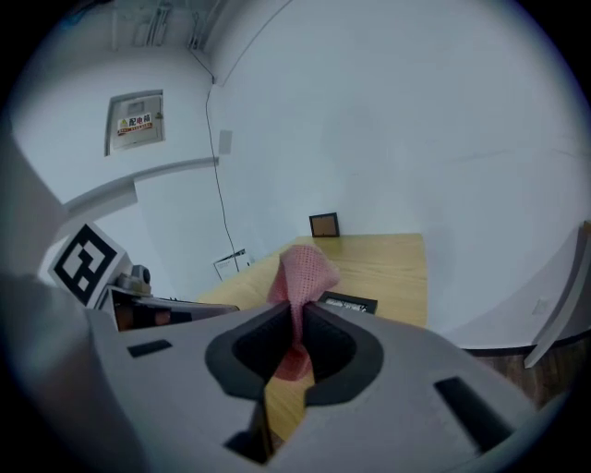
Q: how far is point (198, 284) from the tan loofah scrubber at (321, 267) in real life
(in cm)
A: Not in the image
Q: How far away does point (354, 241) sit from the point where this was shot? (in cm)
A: 52.0
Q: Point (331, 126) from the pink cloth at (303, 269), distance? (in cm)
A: 59.2
